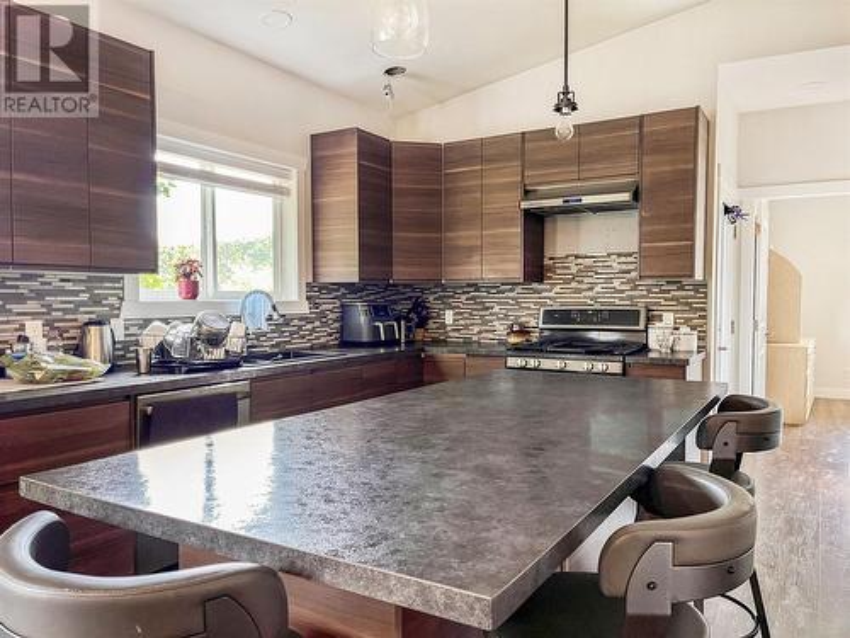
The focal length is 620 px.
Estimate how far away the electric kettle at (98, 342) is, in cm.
287.7
